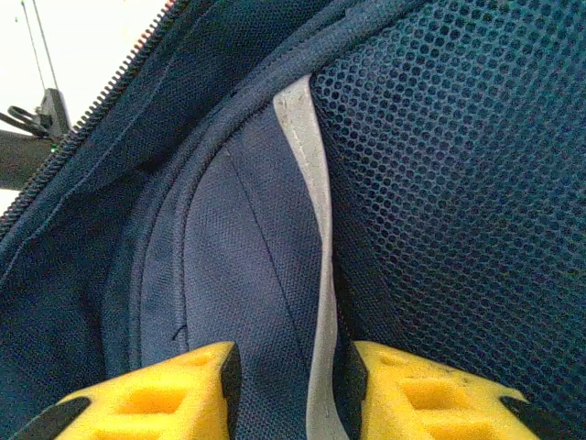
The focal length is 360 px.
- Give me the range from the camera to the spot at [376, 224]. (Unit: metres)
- The spot at [376, 224] sits about 0.096 m away.
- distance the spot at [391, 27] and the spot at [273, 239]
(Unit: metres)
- Close to 0.065 m.
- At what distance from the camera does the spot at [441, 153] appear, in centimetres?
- The depth is 8.6 cm.
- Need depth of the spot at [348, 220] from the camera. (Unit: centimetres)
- Somewhere near 9.9 cm.
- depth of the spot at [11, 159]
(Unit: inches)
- It's roughly 13.7 in from the lens.
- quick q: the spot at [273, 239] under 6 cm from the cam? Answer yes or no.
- No.
